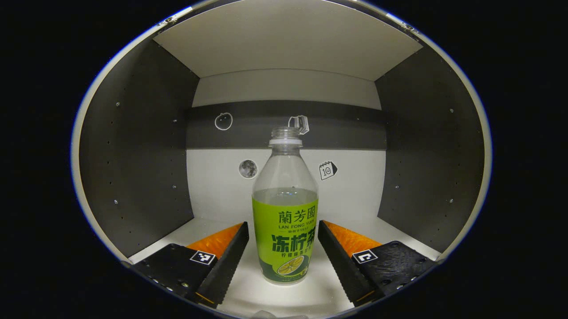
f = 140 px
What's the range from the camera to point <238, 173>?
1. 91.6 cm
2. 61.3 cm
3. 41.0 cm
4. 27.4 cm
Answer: 4
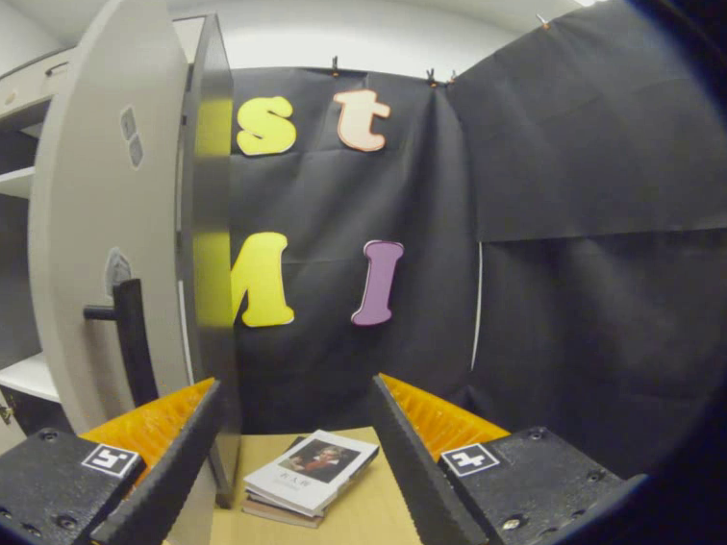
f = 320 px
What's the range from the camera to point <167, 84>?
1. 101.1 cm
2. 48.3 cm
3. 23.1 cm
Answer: 3
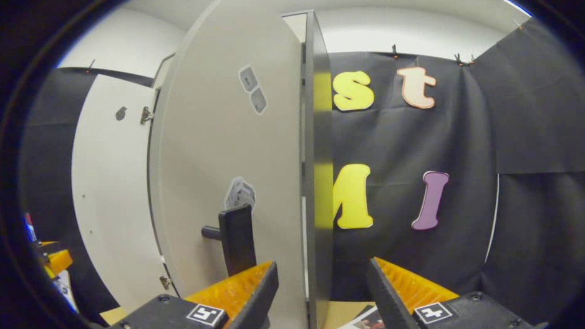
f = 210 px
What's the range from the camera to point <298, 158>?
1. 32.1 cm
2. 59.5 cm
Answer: 1
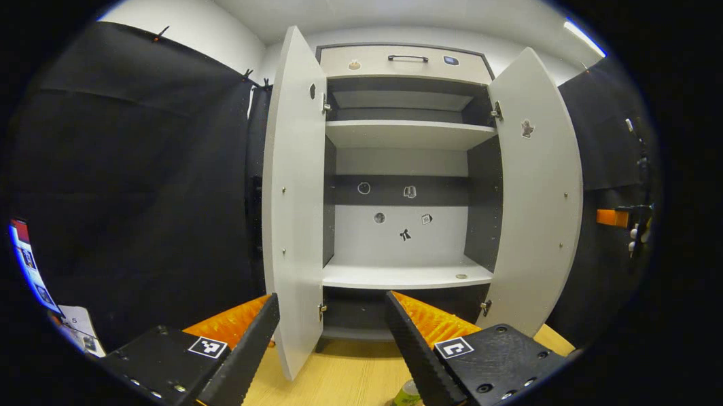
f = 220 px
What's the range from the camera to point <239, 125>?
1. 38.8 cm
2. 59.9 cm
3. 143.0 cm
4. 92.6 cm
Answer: 4
